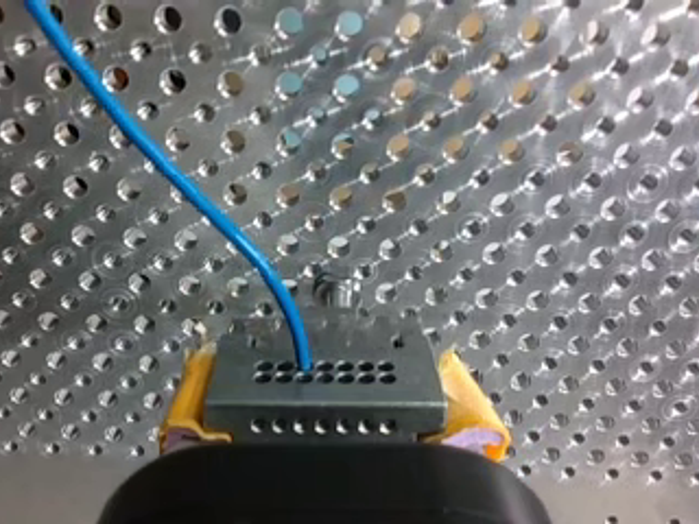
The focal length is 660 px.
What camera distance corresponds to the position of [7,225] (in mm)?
254

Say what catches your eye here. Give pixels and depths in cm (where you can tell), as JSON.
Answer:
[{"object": "grey connector", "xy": [326, 385], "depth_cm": 12.5}, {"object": "blue cable", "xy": [175, 182]}]

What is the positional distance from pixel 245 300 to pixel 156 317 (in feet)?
0.130

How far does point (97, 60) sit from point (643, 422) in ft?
0.886

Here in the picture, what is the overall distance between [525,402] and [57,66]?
231 mm

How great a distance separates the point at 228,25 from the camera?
0.730 feet

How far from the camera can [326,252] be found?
0.260 metres

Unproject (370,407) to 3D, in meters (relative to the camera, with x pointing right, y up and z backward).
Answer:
(0.004, -0.027, -0.121)

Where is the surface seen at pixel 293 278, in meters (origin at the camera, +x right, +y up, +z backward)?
(-0.023, -0.007, -0.266)

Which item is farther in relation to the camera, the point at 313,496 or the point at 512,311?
the point at 512,311

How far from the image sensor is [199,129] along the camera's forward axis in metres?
0.238

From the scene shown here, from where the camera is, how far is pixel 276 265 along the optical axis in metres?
0.264

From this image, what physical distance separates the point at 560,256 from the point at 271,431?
0.566 feet

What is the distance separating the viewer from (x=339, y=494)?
85mm

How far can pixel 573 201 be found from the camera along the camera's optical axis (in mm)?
252

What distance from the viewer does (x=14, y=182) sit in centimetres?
24.7

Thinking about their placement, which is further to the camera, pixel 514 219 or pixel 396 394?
pixel 514 219

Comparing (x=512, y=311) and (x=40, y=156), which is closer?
(x=40, y=156)
